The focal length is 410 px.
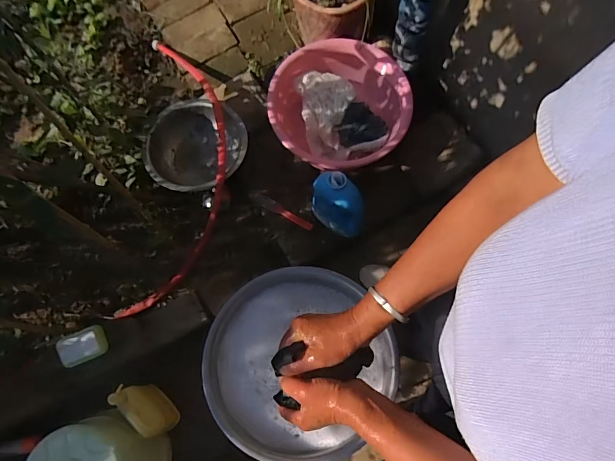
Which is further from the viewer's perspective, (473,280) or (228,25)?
(228,25)

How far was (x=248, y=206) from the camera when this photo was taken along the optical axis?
4.547 feet

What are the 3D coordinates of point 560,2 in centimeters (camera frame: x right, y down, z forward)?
(54.5, -48.3, 93.2)

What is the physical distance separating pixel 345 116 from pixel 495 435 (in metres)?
1.193

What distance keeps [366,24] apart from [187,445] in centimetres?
141.9

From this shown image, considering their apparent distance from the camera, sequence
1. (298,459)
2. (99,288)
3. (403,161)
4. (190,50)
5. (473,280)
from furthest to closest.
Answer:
(190,50) > (403,161) > (99,288) > (298,459) > (473,280)

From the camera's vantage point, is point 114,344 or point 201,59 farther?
point 201,59

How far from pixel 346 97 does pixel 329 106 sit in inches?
2.49

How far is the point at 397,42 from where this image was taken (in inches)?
50.39

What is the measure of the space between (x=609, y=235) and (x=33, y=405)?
1383mm

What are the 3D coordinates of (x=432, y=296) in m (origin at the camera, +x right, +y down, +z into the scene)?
(0.131, 0.071, 0.420)

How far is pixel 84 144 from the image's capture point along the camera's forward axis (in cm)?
128.2

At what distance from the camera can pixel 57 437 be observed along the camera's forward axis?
96.1 cm

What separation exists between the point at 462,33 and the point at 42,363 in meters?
1.531

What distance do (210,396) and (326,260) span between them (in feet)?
2.214

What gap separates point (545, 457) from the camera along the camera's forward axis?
8.45 inches

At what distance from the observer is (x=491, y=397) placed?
0.251 m

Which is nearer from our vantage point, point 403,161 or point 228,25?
point 403,161

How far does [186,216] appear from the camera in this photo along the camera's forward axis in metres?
1.346

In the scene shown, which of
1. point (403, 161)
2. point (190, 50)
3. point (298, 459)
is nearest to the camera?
point (298, 459)

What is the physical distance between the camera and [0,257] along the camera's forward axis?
1343 millimetres

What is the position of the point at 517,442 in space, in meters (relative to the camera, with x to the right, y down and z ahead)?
(0.127, 0.129, 0.231)

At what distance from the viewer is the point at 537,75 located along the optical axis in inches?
41.78
